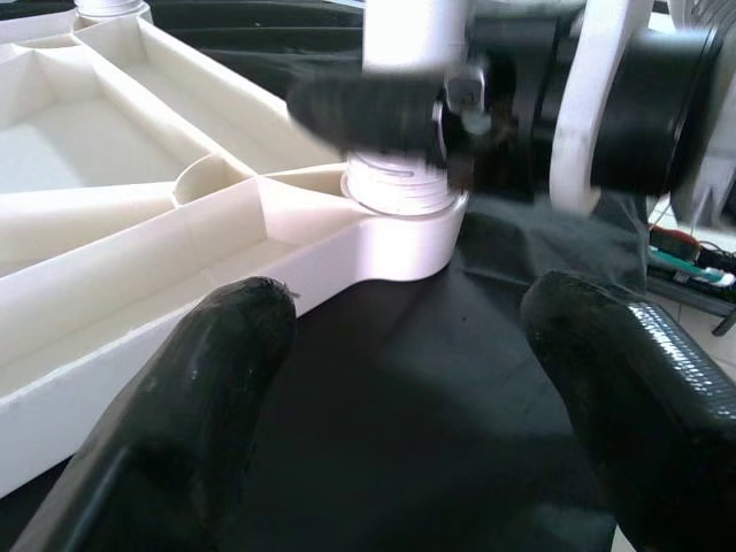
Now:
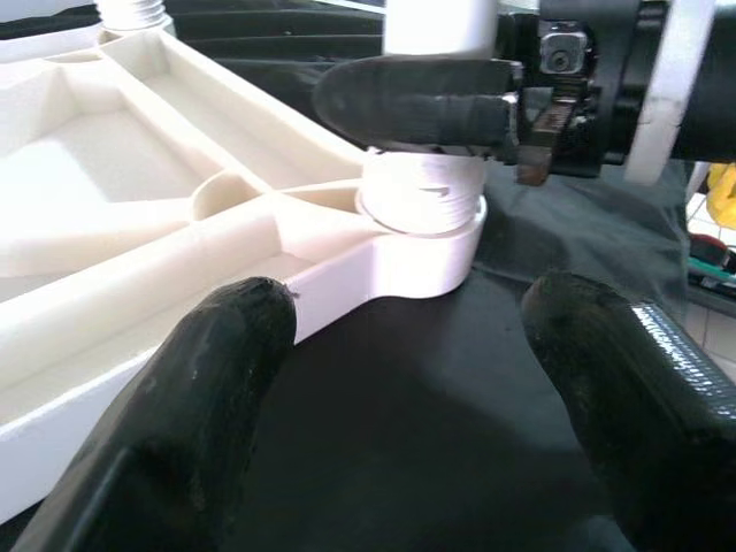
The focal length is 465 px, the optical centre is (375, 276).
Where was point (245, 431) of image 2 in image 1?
on the gripper
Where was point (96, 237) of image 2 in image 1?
[77, 222]
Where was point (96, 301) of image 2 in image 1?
[80, 284]
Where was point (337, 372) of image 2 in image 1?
[324, 352]
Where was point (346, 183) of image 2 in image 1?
[331, 167]
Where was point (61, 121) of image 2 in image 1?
[36, 107]
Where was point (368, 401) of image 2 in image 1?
[356, 380]
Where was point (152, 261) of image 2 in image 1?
[138, 244]
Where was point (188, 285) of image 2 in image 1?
[173, 269]
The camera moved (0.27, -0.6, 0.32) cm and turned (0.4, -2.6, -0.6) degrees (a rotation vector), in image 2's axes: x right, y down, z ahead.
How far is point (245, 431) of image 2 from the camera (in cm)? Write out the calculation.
In image 1: it moves with the camera, so can't triangulate
Depth ≈ 7.2 cm
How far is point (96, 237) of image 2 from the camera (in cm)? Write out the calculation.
In image 1: (77, 222)
Lens distortion: small
Without the rotation = (77, 222) rotated by (-0.4, 2.6, 0.6) degrees = (107, 224)
Parallax in y = 224 − 237 = -13 px
Pixels from centre = 224 − 276 = -52 px
Depth = (focal length × move down − pixels from centre × move ahead) ÷ parallax = (465 × (-0.6) − (-52) × 0.32) ÷ (-13) = (-279 − (-16.64)) ÷ (-13) = -262.36 ÷ (-13) = 20.2 cm
